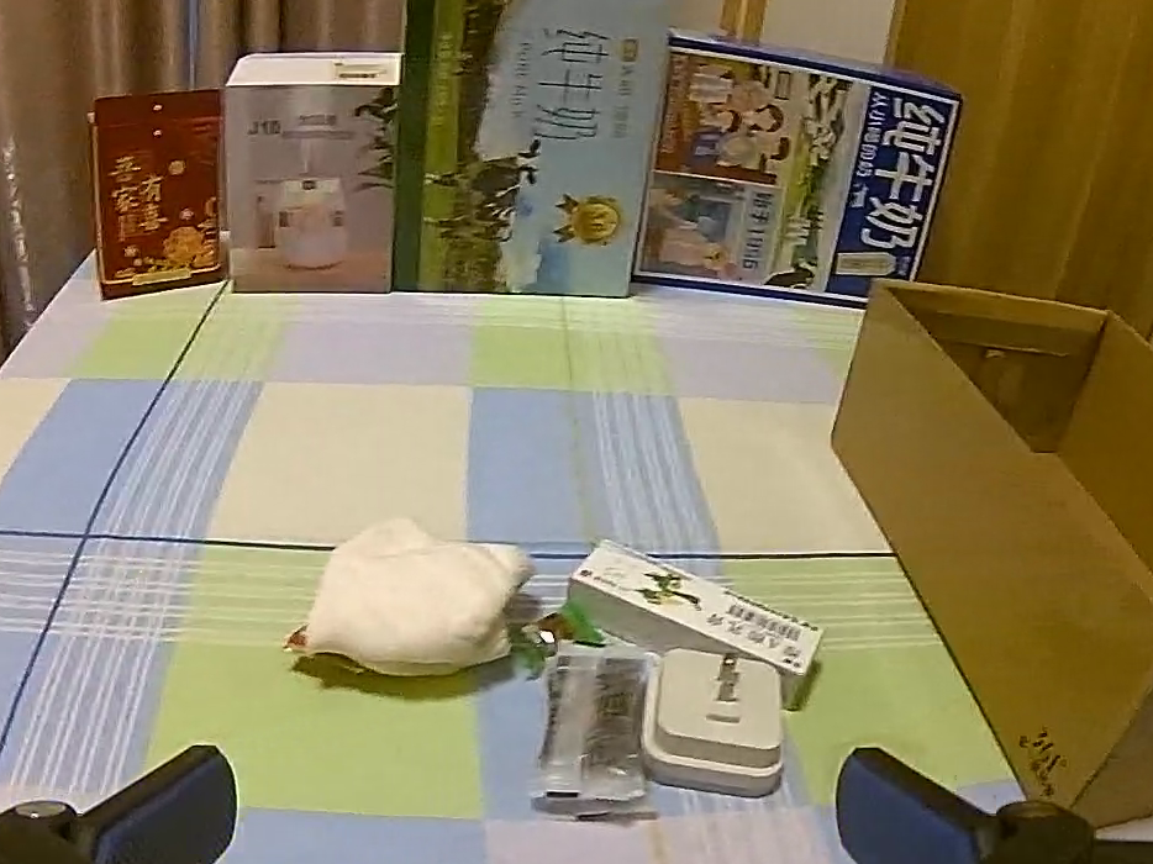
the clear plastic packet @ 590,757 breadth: 1.6 inches.
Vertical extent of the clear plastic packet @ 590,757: 1.0 inches.
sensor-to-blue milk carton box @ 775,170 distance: 29.3 inches.
